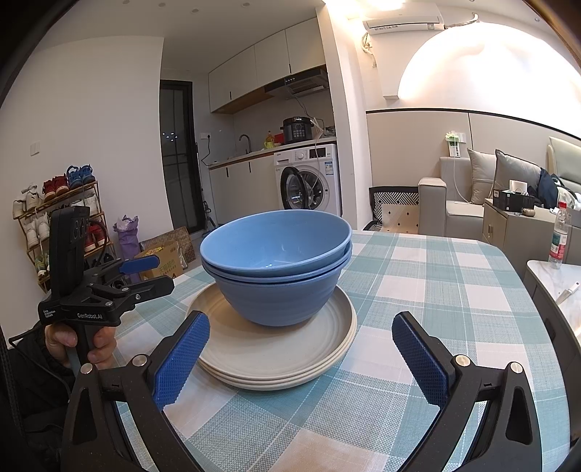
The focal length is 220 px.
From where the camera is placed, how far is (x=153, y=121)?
1359 mm

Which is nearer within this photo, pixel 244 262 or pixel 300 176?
pixel 244 262

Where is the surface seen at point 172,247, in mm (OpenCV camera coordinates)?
(-914, -26, 1392)

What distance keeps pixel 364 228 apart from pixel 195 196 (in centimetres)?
207.1

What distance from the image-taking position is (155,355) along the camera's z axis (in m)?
0.065

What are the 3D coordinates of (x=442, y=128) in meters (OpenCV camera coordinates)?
(1.280, -1.115, 1.492)

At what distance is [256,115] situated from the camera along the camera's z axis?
97.87 inches

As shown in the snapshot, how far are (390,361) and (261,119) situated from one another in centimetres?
295.6

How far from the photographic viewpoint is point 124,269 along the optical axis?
8.47 inches

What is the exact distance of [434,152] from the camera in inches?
63.77

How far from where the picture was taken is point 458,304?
25.6 cm

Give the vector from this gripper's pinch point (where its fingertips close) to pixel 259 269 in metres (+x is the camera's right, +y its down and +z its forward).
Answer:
(-0.033, -0.023, 0.040)

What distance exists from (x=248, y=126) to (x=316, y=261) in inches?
120.27

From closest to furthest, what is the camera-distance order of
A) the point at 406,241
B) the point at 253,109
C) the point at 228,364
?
the point at 228,364
the point at 406,241
the point at 253,109

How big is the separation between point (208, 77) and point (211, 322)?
11.149 feet

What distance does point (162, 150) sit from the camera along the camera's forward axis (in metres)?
2.064

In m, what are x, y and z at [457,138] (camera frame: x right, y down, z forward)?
(1.371, -0.993, 1.400)

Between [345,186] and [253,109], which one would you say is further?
[253,109]

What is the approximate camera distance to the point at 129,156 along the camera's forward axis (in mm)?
1274

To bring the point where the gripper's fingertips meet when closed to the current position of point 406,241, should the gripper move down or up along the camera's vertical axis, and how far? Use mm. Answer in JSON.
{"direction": "up", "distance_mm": 60}

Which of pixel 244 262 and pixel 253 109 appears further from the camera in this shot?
pixel 253 109

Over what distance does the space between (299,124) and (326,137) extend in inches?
11.82

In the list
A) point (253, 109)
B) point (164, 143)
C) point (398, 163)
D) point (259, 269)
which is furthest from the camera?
point (253, 109)

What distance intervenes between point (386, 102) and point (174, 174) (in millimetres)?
2489

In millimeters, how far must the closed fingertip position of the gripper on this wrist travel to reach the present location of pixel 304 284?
52

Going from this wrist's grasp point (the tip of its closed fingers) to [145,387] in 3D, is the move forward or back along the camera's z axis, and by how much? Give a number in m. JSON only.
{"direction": "back", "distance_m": 0.080}

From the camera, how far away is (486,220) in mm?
823
